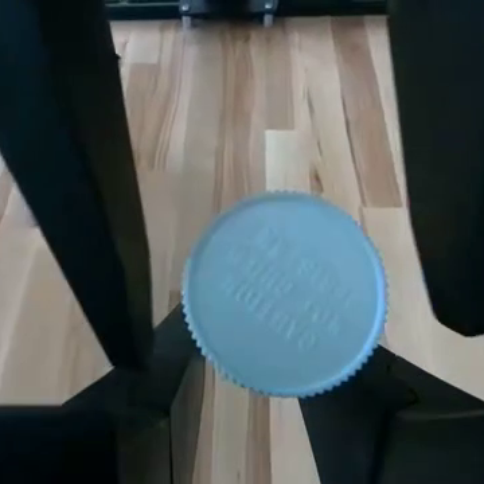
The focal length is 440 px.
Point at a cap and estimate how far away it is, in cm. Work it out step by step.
Position in the image: (283, 274)
Edges: (285, 192), (285, 395)
Span in pixels = 395 - 192 = 203 px
True span ≈ 3.0 cm
Depth = focal length * true span / span in pixels = 440 * 3.0 / 203 = 6.5 cm
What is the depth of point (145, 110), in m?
0.505
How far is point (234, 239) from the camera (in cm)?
6.5
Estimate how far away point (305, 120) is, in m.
0.485
